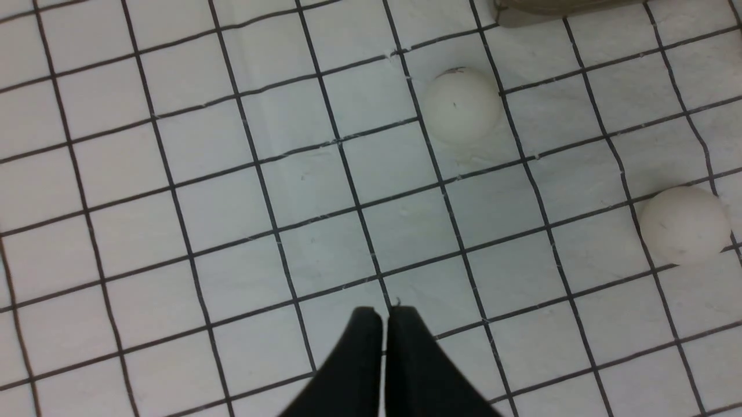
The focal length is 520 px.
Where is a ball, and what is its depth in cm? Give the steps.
Pixel: (684, 223)
Opposite edges: (673, 188), (698, 262)
Size in the image = sqrt((698 - 673)^2 + (262 - 188)^2) = 78 px
Physical size: about 3.8 cm
Depth = focal length * physical size / size in the image = 520 * 3.8 / 78 = 25.3 cm
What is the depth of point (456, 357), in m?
0.278
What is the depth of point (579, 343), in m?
0.280
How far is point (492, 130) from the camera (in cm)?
29.2
